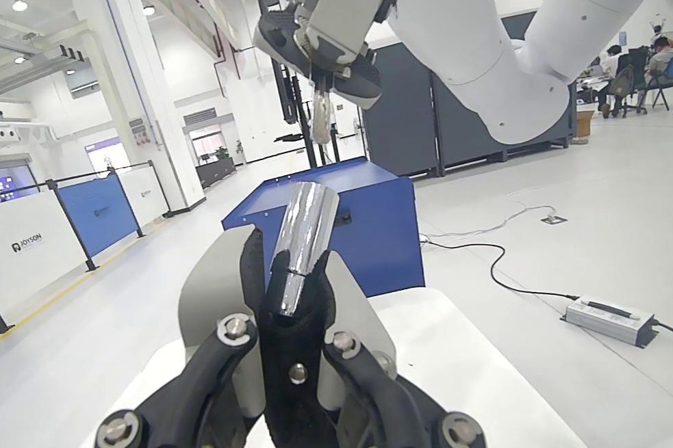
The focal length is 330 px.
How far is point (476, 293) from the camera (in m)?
1.661
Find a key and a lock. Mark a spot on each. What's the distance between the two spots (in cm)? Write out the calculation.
Key: at (322, 110), depth ≈ 13.2 cm
Lock: at (298, 249), depth ≈ 12.4 cm
Offset across the image ≈ 5.8 cm
Depth offset = 13.2 − 12.4 = 0.8 cm
Straight-line distance = √(offset across the image² + depth offset²) = √(5.8² + 0.8²) = 5.9 cm
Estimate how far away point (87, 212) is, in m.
4.307
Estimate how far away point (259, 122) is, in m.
7.946
